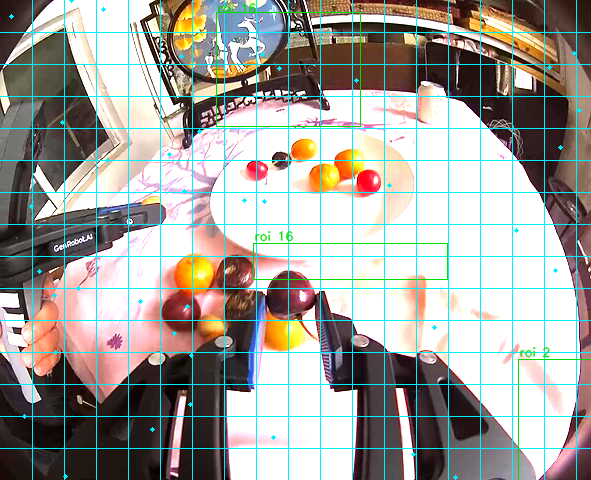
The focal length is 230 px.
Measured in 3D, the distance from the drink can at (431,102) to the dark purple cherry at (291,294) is 47.9 cm.
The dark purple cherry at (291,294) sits 11.4 cm from the camera.
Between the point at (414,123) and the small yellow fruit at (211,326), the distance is 49.7 cm.
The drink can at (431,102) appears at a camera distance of 33.7 cm.
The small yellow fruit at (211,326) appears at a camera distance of 18.0 cm.
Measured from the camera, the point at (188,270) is 20.7 cm away.
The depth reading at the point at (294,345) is 16.1 cm.
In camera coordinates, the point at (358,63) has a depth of 84.5 cm.
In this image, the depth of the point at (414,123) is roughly 37.8 cm.
